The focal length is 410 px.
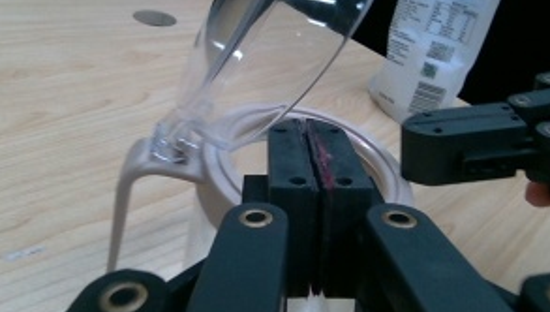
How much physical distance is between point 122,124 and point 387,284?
26.6 centimetres

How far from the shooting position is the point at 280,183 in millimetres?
82

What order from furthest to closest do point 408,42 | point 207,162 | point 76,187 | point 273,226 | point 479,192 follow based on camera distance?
point 408,42
point 479,192
point 76,187
point 207,162
point 273,226

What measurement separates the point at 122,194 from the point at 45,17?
34.1cm

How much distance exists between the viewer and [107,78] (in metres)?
0.335

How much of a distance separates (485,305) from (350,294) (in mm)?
36

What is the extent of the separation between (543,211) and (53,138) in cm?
37.7

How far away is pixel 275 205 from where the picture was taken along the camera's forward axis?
0.082 meters

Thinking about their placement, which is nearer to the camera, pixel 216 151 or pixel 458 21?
pixel 216 151

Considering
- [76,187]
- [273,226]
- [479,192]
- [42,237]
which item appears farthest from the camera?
[479,192]

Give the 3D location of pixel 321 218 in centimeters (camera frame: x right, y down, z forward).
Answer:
(0.9, 1.2, 8.2)

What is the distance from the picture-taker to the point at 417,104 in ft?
1.254

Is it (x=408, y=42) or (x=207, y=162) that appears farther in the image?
(x=408, y=42)

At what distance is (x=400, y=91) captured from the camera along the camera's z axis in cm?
38.6

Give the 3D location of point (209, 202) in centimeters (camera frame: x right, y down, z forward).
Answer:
(-2.2, 1.5, 13.5)

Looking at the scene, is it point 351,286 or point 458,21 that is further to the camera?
point 458,21

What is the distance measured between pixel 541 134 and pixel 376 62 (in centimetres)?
40.6

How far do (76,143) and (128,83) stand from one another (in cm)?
9.0

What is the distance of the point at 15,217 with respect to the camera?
210mm

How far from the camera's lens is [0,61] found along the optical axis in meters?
0.317

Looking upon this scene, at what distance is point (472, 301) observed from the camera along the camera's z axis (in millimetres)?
53

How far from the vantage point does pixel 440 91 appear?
0.371 metres

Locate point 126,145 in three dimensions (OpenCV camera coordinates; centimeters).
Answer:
(-10.1, -0.7, 27.5)
